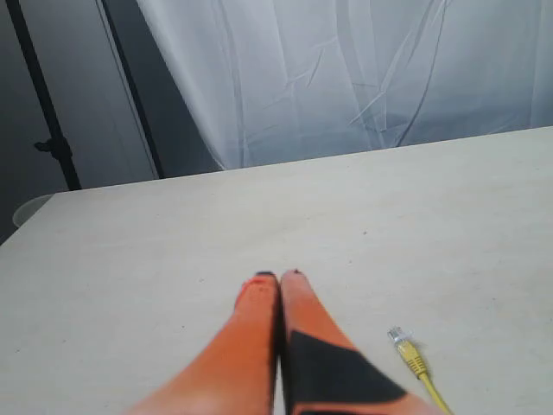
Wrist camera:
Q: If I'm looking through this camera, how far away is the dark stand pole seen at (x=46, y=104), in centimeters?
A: 77.1 centimeters
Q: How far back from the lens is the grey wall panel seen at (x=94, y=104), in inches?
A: 41.6 inches
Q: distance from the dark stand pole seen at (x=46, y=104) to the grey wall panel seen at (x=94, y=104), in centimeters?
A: 29.1 centimeters
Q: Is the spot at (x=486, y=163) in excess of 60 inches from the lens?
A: no
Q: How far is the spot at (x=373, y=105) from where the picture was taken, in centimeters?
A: 76.8 centimeters
